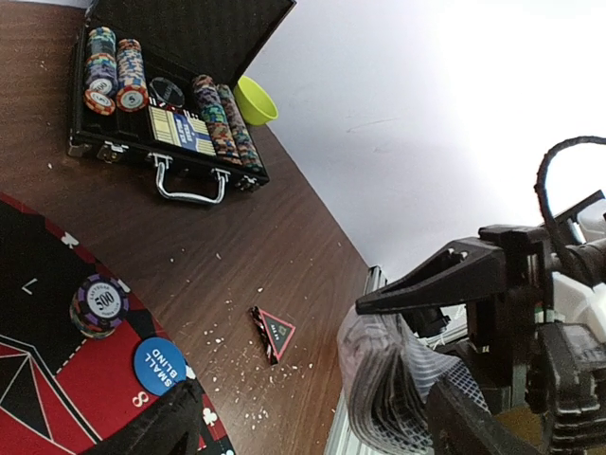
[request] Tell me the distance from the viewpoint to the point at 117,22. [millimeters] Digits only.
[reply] 306
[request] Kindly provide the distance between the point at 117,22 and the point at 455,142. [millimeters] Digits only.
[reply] 670
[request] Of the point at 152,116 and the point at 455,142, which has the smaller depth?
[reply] point at 152,116
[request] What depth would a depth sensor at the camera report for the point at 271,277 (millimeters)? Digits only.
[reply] 415
